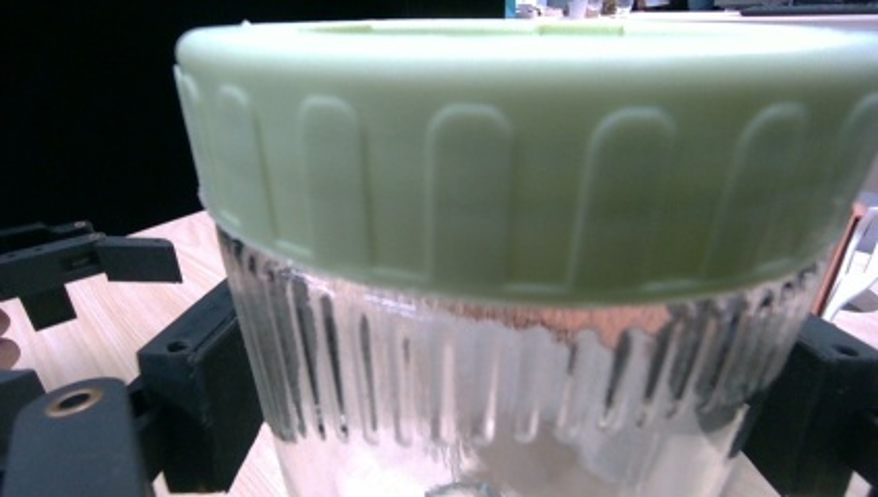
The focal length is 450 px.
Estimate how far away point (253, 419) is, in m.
0.08
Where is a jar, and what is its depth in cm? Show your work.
Location: (498, 404)
Opposite edges: (222, 256), (825, 256)
Size in the image = 825 - 222 = 603 px
True size ≈ 7.1 cm
Distance = focal length · true size / size in the image = 450 · 7.1 / 603 = 5.3 cm
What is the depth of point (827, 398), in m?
0.06
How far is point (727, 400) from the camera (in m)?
0.06
